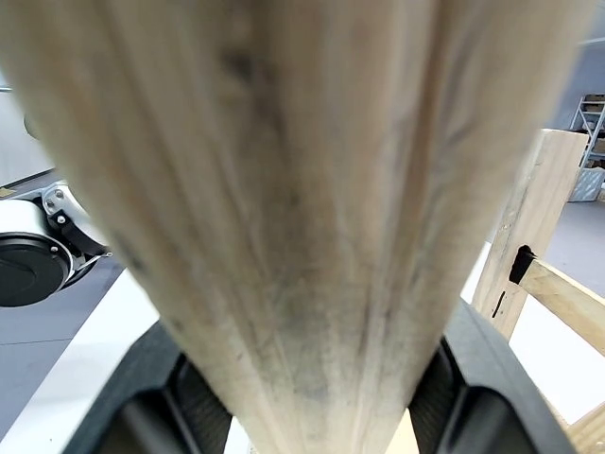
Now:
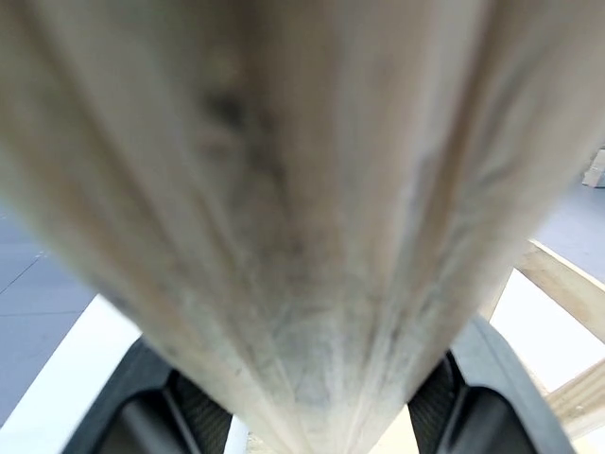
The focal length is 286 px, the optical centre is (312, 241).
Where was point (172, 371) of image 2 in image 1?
on the gripper
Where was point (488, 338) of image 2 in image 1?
on the gripper
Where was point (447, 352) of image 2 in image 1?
on the gripper
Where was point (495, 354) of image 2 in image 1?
on the gripper
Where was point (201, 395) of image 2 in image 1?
on the gripper
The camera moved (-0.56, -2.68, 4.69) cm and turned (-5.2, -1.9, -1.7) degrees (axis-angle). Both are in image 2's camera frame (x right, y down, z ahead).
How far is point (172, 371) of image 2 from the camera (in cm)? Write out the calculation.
In image 1: it moves with the camera, so can't triangulate
Depth ≈ 5.6 cm
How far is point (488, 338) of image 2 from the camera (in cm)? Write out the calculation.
In image 1: it moves with the camera, so can't triangulate
Depth ≈ 6.1 cm
